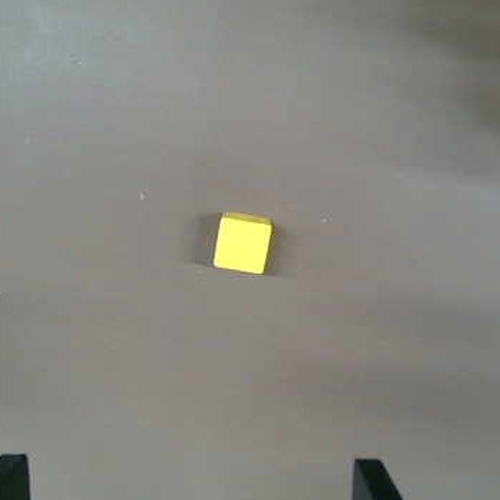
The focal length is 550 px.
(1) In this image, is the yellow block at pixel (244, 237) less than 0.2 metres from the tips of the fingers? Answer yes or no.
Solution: No.
